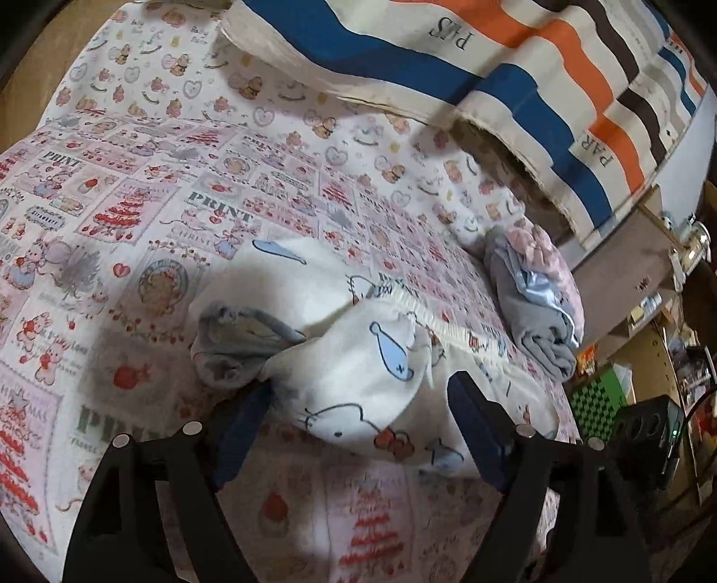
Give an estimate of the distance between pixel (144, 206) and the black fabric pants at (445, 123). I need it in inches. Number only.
Can't see any black fabric pants.
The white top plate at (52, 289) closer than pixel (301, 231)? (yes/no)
White top plate not visible.
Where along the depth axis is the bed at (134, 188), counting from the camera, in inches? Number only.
5.5
